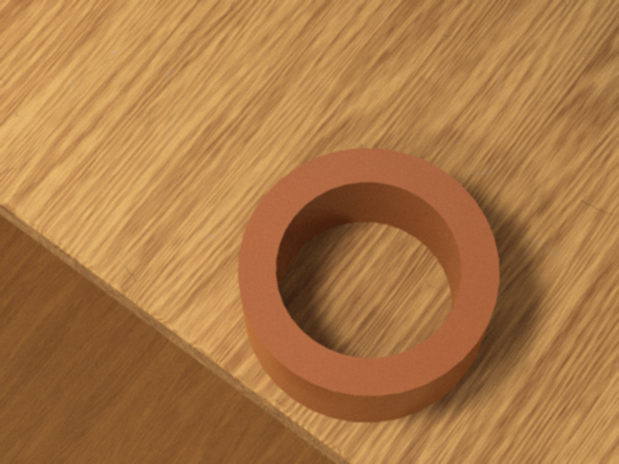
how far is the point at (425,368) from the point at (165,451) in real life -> 1.000 metres
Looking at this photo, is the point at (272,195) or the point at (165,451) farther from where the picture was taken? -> The point at (165,451)
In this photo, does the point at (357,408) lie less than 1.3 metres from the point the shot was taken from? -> Yes
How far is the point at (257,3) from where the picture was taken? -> 0.709 metres
